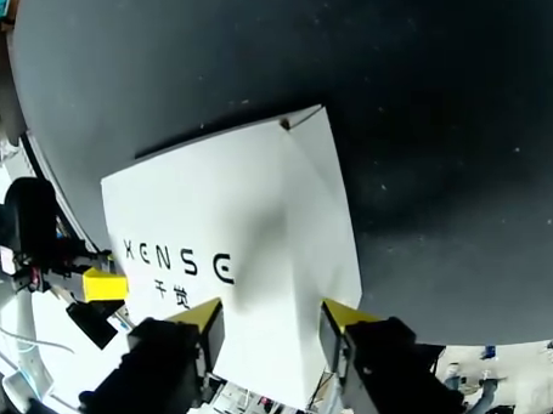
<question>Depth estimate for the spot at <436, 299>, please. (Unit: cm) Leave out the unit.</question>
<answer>14.9</answer>
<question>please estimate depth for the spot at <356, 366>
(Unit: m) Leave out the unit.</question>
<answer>0.064</answer>
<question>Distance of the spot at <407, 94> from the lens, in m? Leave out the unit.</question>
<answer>0.094</answer>
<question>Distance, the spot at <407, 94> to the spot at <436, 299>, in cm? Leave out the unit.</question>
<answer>14.1</answer>
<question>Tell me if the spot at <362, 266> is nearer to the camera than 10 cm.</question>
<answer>No</answer>
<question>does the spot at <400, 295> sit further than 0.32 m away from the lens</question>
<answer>No</answer>
